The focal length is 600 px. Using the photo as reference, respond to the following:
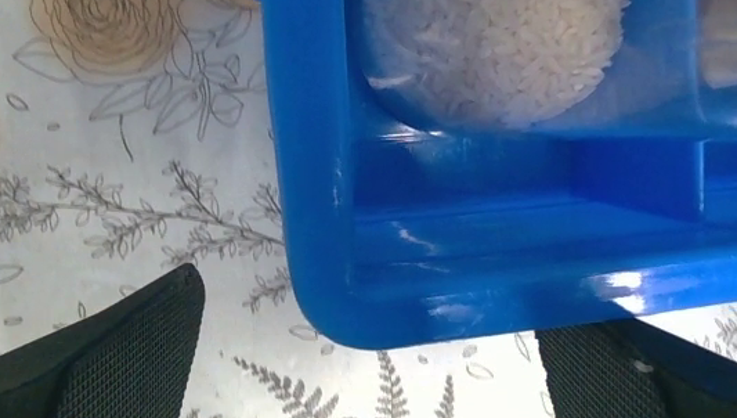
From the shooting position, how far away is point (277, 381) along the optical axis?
0.607 feet

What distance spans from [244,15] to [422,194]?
0.237 feet

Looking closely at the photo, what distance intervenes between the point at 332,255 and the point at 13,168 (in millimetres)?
115

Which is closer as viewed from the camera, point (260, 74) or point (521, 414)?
point (260, 74)

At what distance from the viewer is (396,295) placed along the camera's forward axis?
0.331ft

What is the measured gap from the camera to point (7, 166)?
0.539 feet

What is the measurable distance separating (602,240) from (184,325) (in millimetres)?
92

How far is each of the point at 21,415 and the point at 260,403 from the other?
4.66 inches

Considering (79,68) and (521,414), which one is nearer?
(79,68)

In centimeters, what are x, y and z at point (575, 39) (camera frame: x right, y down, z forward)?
(4.1, -3.4, 11.7)

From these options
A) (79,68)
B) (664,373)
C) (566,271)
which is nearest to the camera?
(664,373)

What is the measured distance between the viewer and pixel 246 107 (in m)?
0.173

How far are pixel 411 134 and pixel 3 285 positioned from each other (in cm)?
12.4

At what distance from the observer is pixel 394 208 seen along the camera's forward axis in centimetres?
17.4

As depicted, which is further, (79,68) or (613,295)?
(79,68)

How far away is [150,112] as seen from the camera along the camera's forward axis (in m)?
0.168

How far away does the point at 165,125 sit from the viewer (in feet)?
0.556

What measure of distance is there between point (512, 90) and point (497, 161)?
0.187 ft

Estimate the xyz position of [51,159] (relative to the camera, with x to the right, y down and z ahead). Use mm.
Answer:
(-88, -14, 166)

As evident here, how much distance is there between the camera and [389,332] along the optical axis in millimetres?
102

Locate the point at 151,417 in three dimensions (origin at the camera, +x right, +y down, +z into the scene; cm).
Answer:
(-4.2, 4.0, 11.5)

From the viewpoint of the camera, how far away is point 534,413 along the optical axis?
20.1 cm

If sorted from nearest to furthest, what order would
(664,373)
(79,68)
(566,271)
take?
(664,373) < (566,271) < (79,68)
